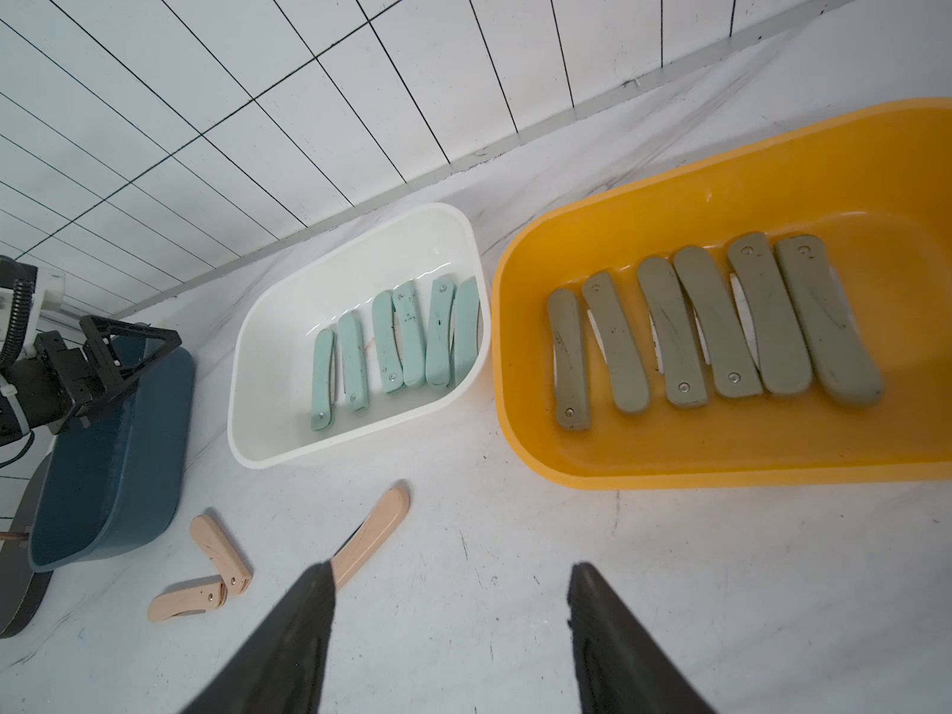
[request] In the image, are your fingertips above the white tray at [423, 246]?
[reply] No.
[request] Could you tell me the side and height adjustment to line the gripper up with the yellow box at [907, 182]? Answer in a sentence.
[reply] Relative to where the gripper currently aims, the yellow box lies 23.9 centimetres to the right and 7.1 centimetres up.
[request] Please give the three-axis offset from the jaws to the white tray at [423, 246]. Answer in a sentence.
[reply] Your fingertips get to the white tray if you move the hand 2.7 centimetres to the left, 1.2 centimetres up and 29.0 centimetres forward.
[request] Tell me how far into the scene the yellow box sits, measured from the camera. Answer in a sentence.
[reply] Seen from the camera, the yellow box lies at a depth of 21.0 centimetres.
